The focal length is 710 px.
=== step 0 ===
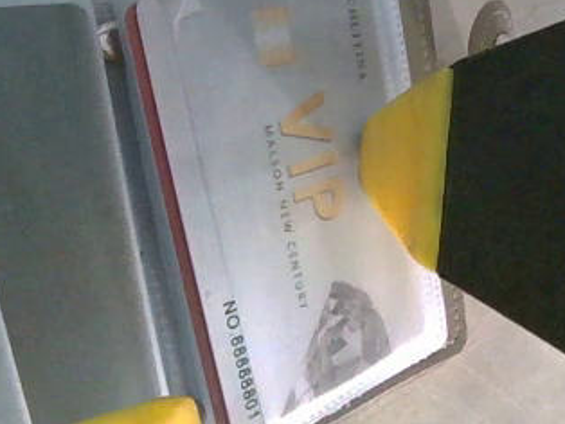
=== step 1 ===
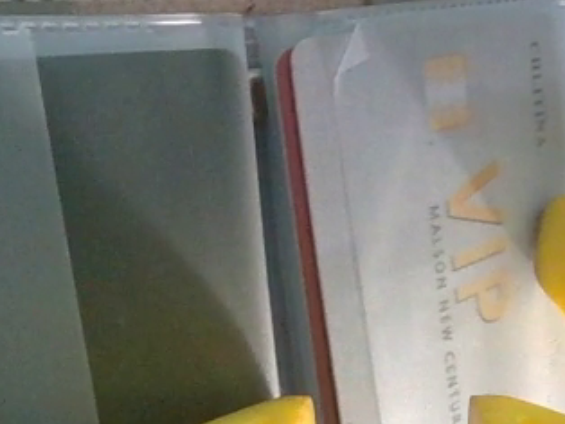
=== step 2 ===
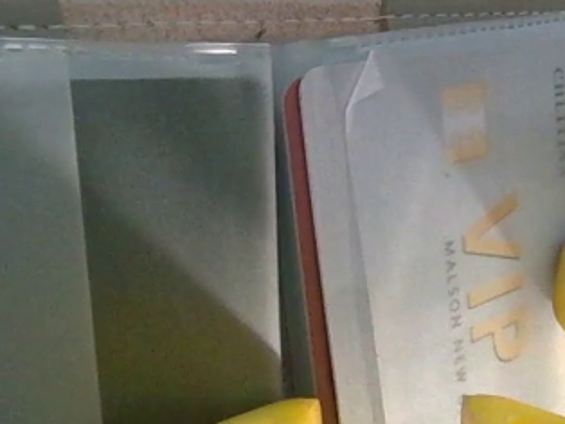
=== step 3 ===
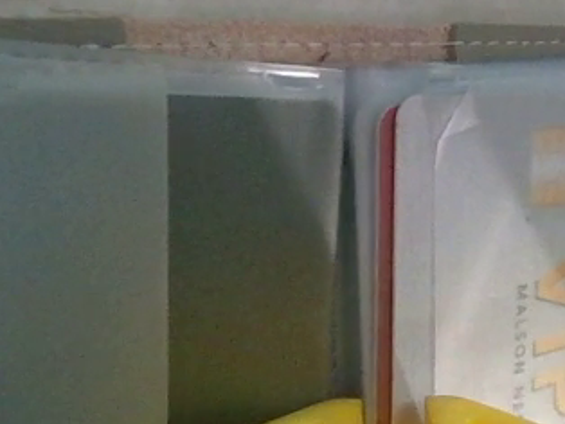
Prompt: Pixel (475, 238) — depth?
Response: 9.2 cm

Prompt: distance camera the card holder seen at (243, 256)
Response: 8.7 cm

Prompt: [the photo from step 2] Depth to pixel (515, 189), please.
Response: 10.6 cm

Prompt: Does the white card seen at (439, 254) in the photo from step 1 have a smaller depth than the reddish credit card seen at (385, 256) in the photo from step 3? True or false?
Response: false

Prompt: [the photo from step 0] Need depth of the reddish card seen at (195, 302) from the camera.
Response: 13.4 cm

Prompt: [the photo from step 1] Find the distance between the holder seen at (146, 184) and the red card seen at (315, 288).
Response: 2.8 cm

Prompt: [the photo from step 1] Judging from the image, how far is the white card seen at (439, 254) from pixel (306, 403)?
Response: 3.3 cm

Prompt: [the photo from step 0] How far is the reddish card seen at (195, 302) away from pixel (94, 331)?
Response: 1.8 cm

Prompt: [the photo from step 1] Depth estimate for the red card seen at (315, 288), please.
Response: 9.7 cm

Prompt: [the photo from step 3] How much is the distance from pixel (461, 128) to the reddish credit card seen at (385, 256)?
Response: 1.9 cm

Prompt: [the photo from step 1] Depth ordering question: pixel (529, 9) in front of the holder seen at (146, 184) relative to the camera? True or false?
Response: false

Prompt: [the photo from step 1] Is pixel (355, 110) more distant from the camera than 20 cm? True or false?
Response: false

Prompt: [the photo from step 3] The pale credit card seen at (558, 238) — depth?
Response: 9.8 cm

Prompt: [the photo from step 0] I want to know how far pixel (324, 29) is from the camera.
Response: 14.6 cm

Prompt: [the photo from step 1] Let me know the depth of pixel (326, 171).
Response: 9.6 cm

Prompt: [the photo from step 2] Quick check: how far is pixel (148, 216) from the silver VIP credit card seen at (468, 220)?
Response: 4.5 cm

